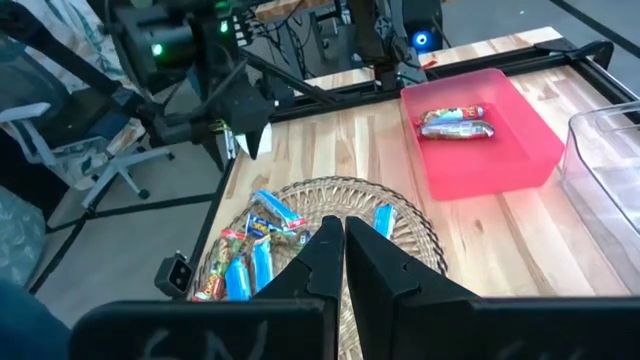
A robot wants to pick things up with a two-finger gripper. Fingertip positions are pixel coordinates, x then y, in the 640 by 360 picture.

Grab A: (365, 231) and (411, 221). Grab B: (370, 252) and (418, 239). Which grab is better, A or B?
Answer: A

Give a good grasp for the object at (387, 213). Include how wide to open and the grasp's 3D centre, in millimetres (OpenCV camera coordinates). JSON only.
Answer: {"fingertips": [[370, 227], [405, 222]], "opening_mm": 53, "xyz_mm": [105, 71, 490]}

